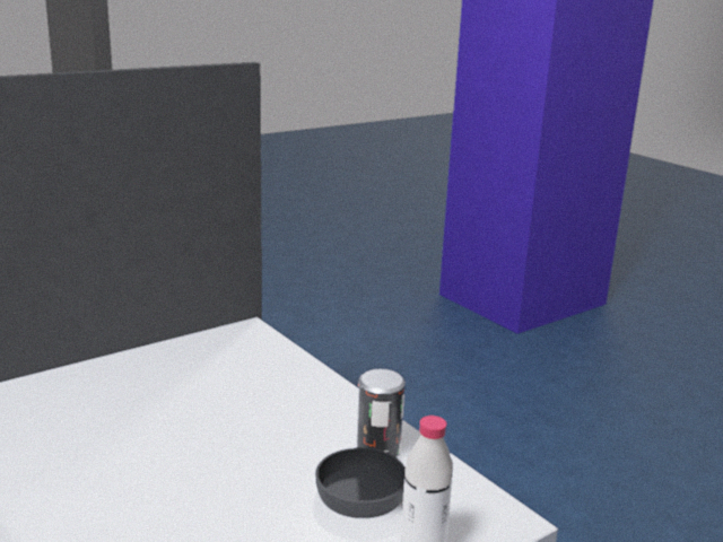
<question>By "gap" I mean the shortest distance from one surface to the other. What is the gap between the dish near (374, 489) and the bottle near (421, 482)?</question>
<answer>4.3 cm</answer>
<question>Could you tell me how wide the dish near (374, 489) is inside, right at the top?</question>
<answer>12.0 cm</answer>
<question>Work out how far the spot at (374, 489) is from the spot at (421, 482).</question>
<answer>18.6 cm</answer>
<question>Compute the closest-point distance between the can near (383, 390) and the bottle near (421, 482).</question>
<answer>15.4 cm</answer>
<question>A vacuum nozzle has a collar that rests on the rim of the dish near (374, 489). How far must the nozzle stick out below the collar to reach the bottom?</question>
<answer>2.8 cm</answer>
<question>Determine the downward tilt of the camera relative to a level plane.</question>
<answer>21°</answer>
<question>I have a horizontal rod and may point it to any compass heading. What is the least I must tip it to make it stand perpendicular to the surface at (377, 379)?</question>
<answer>90°</answer>
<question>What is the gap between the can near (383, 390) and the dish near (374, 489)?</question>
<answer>0.5 cm</answer>
